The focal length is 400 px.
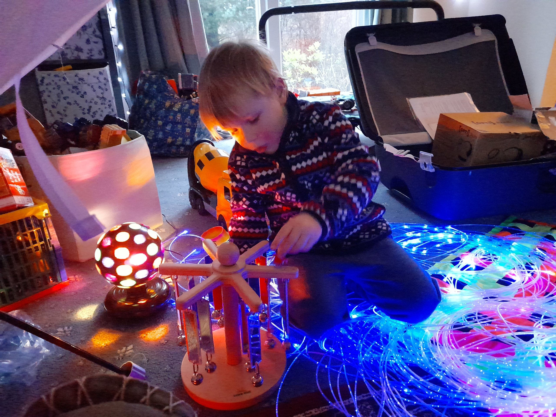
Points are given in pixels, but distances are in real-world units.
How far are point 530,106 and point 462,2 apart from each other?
996 millimetres

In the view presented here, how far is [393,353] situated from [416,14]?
92.9 inches

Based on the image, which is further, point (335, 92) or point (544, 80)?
point (335, 92)

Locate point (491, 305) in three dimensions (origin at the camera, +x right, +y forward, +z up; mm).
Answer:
(444, 828, -201)

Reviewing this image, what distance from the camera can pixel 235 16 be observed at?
2633 millimetres

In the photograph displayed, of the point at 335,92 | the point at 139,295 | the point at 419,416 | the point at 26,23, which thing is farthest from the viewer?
the point at 335,92

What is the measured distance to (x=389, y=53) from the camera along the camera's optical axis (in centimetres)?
145

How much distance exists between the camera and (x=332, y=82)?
311 centimetres

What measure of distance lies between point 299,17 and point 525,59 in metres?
1.55

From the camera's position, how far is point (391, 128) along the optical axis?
1.39 meters

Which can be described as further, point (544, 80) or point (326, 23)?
point (326, 23)

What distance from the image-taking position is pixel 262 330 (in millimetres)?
789

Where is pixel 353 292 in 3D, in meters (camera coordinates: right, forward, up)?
(0.17, 0.88, -0.18)

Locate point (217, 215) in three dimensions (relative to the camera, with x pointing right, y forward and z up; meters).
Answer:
(-0.18, 1.20, -0.02)

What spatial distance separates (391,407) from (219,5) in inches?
102

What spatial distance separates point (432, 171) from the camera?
1.12m

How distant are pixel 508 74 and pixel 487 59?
10 cm

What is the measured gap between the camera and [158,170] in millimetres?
1851

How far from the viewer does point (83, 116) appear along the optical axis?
6.46 feet

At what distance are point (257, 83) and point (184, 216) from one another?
2.61 ft

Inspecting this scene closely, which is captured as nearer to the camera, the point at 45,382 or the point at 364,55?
the point at 45,382

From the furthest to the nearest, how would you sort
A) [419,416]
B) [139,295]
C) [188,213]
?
1. [188,213]
2. [139,295]
3. [419,416]

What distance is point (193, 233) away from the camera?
1.22m
